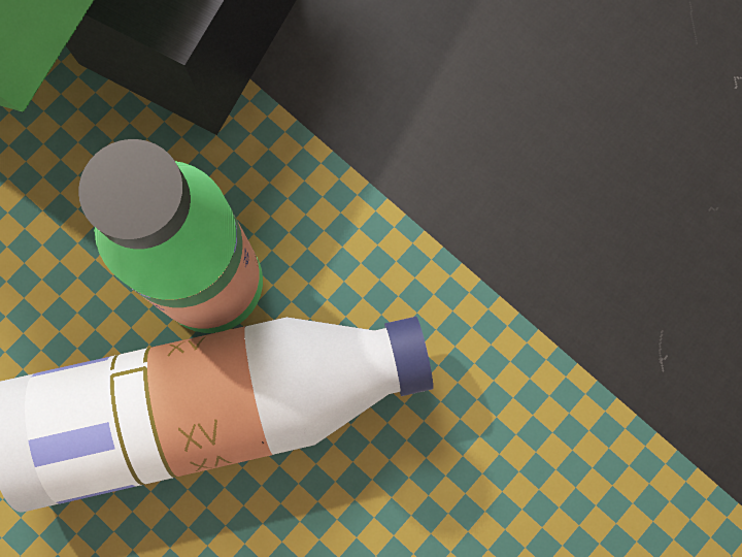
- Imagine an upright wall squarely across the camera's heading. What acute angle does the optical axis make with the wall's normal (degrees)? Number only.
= 79
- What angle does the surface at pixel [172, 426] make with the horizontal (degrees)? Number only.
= 20
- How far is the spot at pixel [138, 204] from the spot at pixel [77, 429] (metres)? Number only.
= 0.118
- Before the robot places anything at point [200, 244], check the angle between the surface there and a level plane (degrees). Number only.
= 72
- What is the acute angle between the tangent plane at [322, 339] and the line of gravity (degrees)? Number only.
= 50
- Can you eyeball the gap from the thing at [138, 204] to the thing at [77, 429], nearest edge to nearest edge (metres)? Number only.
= 0.005
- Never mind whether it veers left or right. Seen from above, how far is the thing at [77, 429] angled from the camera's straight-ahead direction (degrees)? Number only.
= 77
